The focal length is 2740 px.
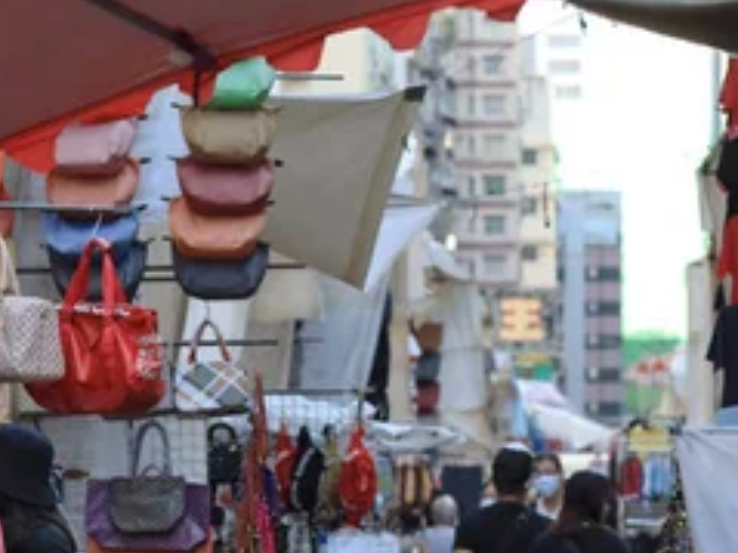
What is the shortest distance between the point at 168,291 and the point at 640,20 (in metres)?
12.5

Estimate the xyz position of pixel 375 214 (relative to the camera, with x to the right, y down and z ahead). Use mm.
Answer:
(36, -353, 15634)

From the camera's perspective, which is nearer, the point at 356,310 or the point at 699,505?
the point at 699,505

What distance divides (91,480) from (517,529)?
2.47 m

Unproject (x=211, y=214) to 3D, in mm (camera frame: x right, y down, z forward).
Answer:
(-766, -300, 13349)

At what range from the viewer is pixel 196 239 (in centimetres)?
1326

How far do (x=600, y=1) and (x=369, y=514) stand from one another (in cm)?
1121

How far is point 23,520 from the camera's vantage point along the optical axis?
8.47 metres

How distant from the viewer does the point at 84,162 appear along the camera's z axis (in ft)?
48.7

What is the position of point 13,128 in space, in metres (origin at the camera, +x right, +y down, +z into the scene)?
(-1.15, -0.48, 8.88)

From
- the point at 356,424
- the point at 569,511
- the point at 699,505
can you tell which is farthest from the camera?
the point at 356,424

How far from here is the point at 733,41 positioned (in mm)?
6361

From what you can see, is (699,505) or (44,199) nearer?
(699,505)

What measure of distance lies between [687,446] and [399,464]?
47.4ft

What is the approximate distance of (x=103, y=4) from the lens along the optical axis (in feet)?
26.6

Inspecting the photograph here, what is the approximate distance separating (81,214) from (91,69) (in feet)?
20.8

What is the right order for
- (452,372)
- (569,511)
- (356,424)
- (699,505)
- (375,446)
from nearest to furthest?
(699,505) → (569,511) → (356,424) → (375,446) → (452,372)

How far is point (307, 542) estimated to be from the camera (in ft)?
53.6

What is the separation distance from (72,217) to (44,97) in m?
6.16

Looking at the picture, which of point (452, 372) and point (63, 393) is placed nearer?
point (63, 393)

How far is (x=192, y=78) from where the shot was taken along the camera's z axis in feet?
27.3

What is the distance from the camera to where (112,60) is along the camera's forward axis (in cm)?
845

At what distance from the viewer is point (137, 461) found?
46.6 feet
